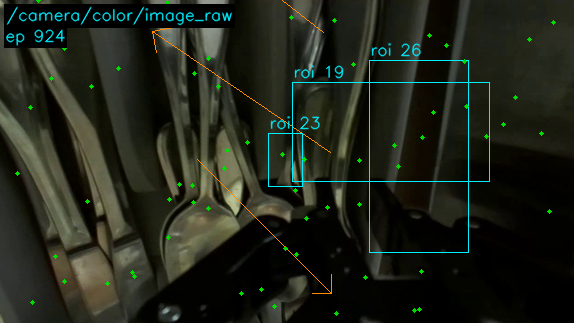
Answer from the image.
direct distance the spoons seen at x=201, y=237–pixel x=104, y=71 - 0.088m
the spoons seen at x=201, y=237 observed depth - 0.170m
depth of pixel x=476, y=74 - 0.129m
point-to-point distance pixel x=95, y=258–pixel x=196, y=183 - 0.070m
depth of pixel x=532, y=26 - 0.104m
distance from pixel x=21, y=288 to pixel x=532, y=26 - 0.232m
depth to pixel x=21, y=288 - 0.161m
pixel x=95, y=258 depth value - 0.181m
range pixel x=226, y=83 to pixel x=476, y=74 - 0.106m
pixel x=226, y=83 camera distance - 0.160m
